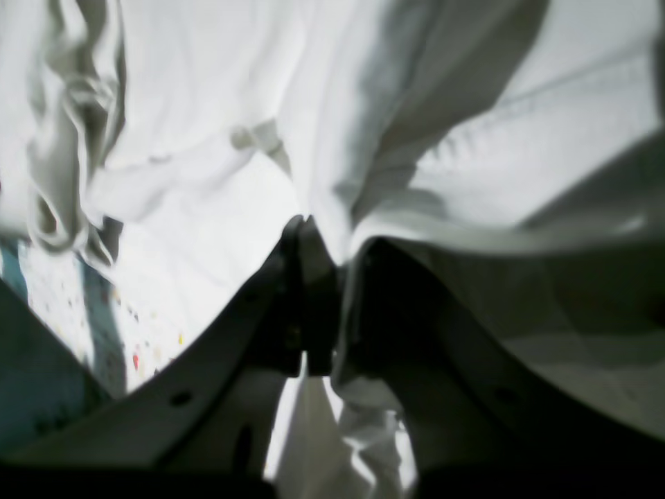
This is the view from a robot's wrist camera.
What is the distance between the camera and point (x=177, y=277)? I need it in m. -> 0.234 meters
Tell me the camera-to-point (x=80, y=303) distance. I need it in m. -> 0.341 meters
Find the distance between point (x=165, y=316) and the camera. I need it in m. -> 0.249 meters
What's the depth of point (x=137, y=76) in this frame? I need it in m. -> 0.231 meters
